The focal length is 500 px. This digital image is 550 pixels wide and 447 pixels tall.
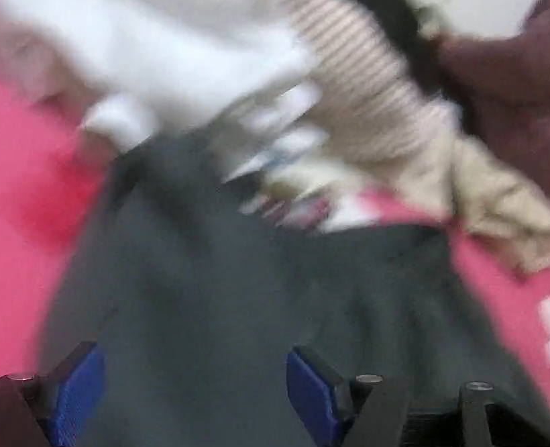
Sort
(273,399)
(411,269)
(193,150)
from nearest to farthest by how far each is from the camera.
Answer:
(273,399) < (193,150) < (411,269)

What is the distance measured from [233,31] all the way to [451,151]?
39.8 cm

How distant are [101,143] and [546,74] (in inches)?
31.87

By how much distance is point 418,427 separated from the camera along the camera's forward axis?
89 mm

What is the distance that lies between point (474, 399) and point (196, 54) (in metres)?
0.339

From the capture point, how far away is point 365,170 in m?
0.553

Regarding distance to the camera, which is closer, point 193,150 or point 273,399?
point 273,399

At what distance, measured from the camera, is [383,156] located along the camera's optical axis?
1.766 ft

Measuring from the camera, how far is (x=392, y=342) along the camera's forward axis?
0.351 metres

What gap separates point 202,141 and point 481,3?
1.674 m

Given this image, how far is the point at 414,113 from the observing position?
52.7 centimetres

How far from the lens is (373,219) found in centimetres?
50.9

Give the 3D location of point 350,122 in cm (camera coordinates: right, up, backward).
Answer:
(8.1, 10.5, -51.8)

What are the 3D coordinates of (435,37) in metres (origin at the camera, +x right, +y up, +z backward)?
(0.369, 0.410, -1.029)

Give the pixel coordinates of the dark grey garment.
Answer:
(248, 292)

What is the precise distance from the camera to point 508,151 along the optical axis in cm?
89.7

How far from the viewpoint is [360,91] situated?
486 mm

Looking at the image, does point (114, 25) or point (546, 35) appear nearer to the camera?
point (114, 25)
